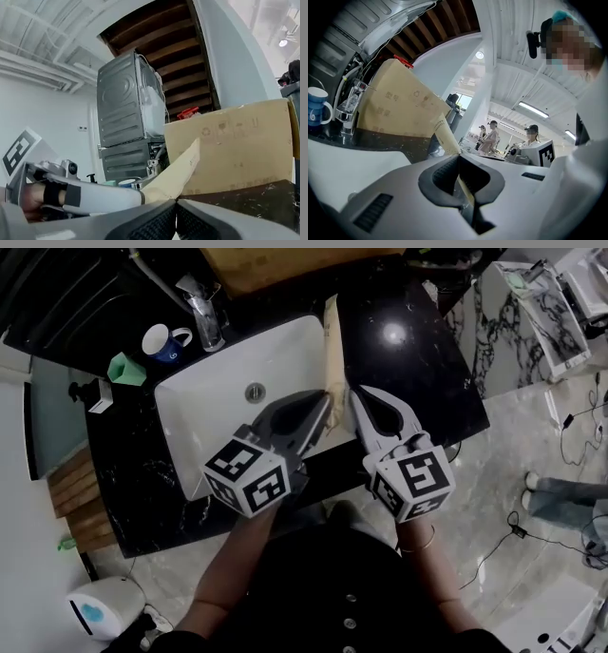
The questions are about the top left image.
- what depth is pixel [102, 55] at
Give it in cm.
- Measured from the camera, pixel [102, 55] is 176.3cm away.
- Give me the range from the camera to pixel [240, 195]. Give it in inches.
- Along the camera's viewing axis, pixel [240, 195] is 9.4in out.
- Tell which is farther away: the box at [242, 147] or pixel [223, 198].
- Between the box at [242, 147] and pixel [223, 198], the greater distance from the camera belongs to the box at [242, 147].
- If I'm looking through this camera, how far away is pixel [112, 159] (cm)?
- Pixel [112, 159] appears at a camera distance of 90.2cm.
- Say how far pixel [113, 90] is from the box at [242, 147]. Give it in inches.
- Between pixel [113, 90] and the box at [242, 147], the distance is 39.5in.
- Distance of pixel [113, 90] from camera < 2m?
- yes
